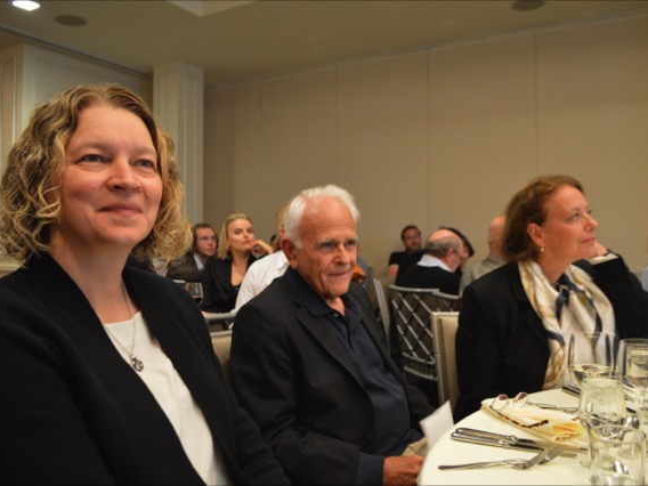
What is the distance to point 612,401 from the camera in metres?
1.12

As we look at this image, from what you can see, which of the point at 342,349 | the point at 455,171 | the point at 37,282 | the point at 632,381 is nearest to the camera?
the point at 37,282

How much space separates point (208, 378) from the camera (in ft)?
4.06

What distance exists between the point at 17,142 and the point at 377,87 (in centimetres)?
636

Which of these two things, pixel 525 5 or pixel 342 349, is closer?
pixel 342 349

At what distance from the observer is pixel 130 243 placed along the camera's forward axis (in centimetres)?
113

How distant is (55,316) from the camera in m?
1.00

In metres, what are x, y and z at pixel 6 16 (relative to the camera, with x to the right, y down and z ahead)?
(-3.37, -2.40, 5.79)

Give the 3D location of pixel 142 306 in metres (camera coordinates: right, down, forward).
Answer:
(-0.41, 0.14, 1.24)

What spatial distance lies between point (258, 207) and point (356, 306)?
6.26m

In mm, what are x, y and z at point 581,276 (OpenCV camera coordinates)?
(1079, 141, 2281)

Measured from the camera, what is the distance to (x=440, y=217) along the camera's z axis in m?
6.64

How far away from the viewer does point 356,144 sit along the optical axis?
7.27 metres

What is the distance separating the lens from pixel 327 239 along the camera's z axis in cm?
183

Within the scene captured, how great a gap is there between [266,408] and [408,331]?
6.83 feet

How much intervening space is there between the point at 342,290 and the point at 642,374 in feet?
2.91

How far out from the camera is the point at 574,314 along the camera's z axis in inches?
80.8

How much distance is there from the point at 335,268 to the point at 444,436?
0.68m

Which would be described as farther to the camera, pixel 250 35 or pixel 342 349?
pixel 250 35

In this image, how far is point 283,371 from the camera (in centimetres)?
155

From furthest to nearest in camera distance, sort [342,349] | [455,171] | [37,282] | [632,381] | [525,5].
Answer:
[455,171] → [525,5] → [342,349] → [632,381] → [37,282]

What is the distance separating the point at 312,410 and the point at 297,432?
3.4 inches
